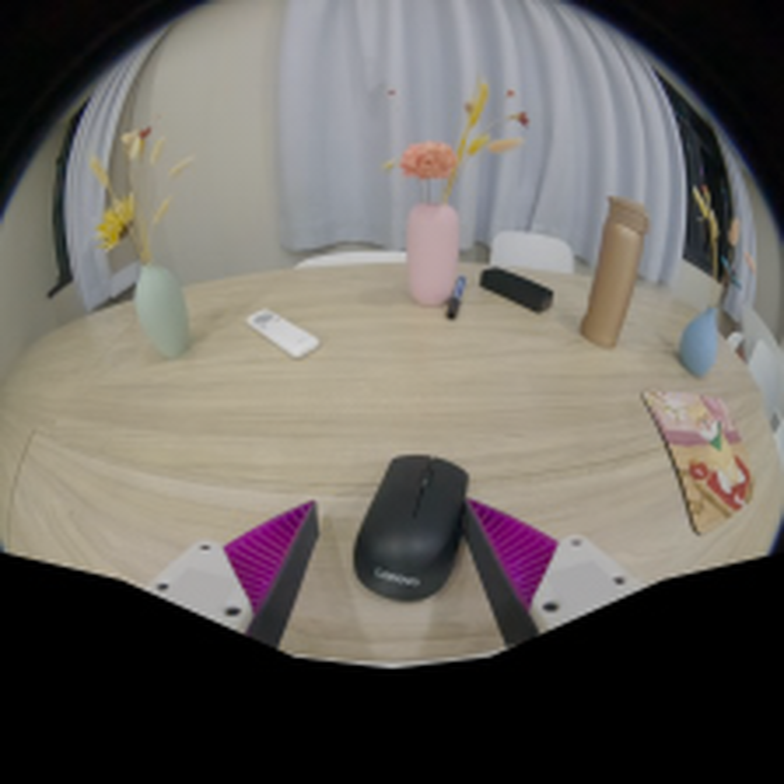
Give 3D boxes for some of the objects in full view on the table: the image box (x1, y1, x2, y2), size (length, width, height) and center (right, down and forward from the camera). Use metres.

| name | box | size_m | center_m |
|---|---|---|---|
| black computer mouse | [354, 455, 469, 602] | [0.091, 0.052, 0.046] | [0.014, 0.079, 0.166] |

